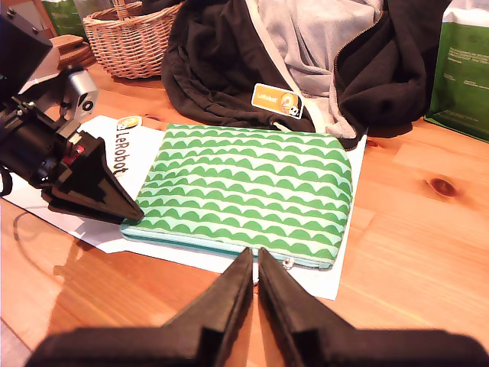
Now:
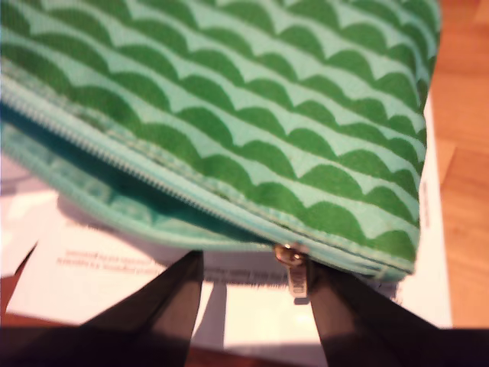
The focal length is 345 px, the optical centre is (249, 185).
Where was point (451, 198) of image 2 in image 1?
[371, 233]
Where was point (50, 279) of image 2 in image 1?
[159, 248]
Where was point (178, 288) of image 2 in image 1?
on the gripper
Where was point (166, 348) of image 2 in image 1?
on the gripper
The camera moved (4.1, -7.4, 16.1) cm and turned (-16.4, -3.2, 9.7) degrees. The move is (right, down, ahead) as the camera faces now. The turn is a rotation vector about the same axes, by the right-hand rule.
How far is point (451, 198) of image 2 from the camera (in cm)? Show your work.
Match in image 1: (371, 233)
Lens distortion: small
Corrected for the turn = (371, 233) rotated by (16.4, 3.2, -9.7) degrees = (393, 110)
Disparity in y = 110 - 198 = -88 px
Pixels from centre = 110 - 185 = -75 px
Depth = (focal length * move down - pixels from centre * move ahead) / disparity = (345 * (-7.4) - (-75) * 16.1) / (-88) = (-2553 - (-1207.5)) / (-88) = -1345.5 / (-88) = 15.3 cm
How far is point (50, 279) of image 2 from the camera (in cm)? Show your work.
Match in image 1: (159, 248)
Lens distortion: small
Corrected for the turn = (159, 248) rotated by (16.4, 3.2, -9.7) degrees = (184, 161)
Disparity in x = 184 - 50 = 134 px
Pixels from centre = 184 - 249 = -65 px
Depth = (focal length * move right - pixels from centre * move ahead) / disparity = (345 * 4.1 - (-65) * 16.1) / 134 = (1414.5 - (-1046.5)) / 134 = 2461 / 134 = 18.4 cm
